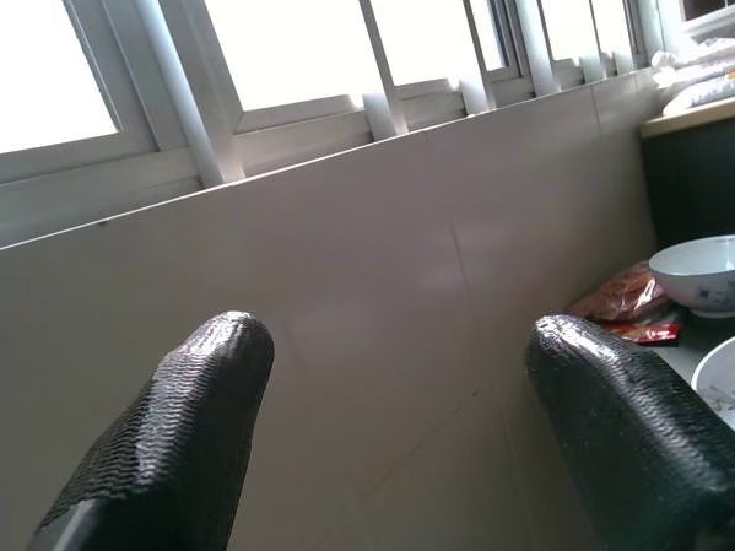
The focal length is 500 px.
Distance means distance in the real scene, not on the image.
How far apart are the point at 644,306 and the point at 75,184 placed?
0.52m

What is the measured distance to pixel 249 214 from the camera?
0.30 metres

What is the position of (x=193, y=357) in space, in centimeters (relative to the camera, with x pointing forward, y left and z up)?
(7.6, 2.7, -1.3)

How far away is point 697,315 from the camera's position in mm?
485

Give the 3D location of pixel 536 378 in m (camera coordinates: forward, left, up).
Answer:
(0.099, -0.033, -0.020)

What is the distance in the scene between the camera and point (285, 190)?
0.32 m

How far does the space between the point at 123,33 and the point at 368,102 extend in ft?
0.74

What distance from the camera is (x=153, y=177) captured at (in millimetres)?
346

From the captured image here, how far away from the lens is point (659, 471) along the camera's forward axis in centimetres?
6.1

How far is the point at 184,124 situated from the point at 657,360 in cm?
35.2

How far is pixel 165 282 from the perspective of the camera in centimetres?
26.4

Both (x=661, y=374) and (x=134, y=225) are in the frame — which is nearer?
(x=661, y=374)

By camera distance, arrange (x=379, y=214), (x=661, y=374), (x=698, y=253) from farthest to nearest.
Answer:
(x=698, y=253) → (x=379, y=214) → (x=661, y=374)

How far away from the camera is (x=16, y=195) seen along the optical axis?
0.950 feet

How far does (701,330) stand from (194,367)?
0.51 metres

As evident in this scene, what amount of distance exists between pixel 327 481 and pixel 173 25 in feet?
1.05

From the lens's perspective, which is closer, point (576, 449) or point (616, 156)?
point (576, 449)

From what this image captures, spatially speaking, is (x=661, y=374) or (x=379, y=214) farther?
(x=379, y=214)

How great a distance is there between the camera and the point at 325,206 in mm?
346

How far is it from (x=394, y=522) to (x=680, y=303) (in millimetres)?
342

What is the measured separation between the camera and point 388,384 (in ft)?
1.25

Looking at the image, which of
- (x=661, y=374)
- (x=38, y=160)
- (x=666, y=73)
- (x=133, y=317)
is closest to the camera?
(x=661, y=374)

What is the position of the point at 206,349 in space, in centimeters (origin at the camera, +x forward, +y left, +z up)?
(8.0, 2.6, -1.2)
